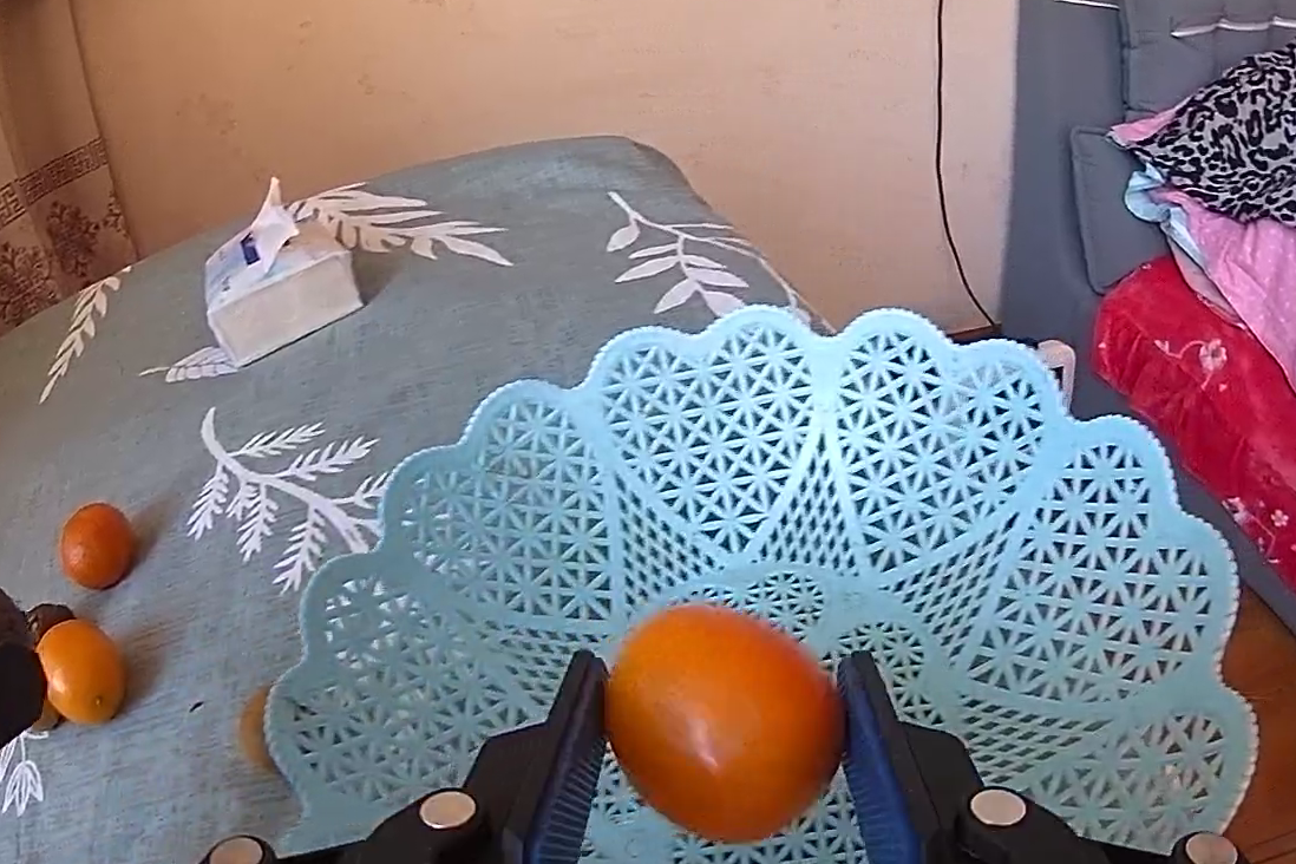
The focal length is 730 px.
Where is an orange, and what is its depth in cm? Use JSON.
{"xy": [720, 711], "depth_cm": 10.1}
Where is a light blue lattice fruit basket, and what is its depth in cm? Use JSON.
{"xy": [903, 492], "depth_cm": 21.0}
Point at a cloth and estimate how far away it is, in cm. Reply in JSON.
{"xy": [1257, 136], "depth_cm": 92.2}
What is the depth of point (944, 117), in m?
1.267
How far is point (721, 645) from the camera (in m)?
0.108
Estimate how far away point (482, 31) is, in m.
0.950
